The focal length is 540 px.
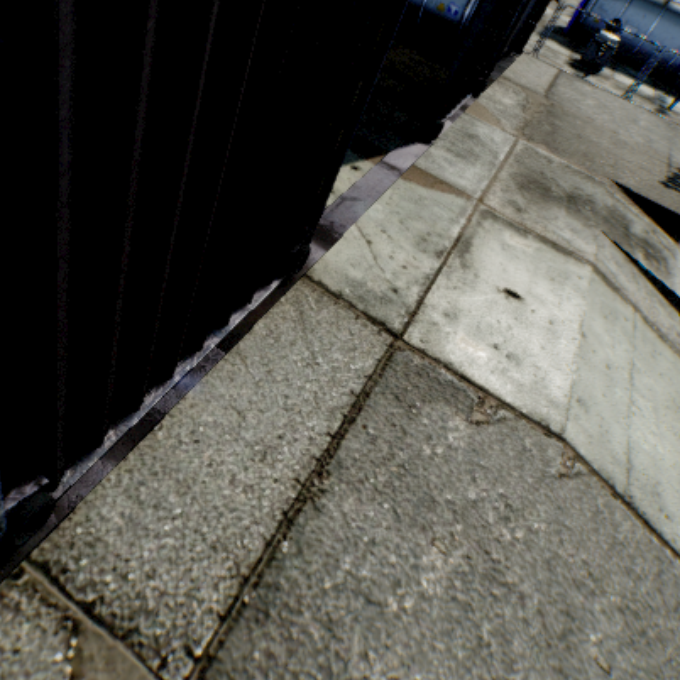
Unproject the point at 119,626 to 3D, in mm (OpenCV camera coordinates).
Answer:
(-1585, 2020, 3954)

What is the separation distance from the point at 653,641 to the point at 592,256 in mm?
6479

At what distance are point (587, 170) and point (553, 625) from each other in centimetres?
1115

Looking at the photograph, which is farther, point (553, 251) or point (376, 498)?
point (553, 251)

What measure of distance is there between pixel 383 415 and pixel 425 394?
0.69m

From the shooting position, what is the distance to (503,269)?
8.93 meters

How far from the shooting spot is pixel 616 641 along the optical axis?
5.61 meters

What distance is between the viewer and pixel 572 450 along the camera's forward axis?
269 inches

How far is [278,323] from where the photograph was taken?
6.39 meters

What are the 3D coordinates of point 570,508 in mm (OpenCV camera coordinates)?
(2441, 1763, 6289)

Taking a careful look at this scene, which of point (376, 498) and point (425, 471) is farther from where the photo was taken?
point (425, 471)

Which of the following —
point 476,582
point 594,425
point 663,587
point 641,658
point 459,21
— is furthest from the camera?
point 459,21

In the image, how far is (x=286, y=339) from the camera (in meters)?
6.29

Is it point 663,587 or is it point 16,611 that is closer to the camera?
point 16,611

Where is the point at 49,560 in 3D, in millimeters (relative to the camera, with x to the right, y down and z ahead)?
(-2162, 1622, 4023)

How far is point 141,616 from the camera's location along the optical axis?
4.04 m

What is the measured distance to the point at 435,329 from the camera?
24.1ft

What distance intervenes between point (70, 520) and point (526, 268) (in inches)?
301

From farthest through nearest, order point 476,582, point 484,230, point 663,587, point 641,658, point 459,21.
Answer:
point 459,21, point 484,230, point 663,587, point 641,658, point 476,582

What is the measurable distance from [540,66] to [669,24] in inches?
440

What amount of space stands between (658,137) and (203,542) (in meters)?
18.6

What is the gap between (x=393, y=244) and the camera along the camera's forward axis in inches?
328

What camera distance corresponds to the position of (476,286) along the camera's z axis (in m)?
8.34
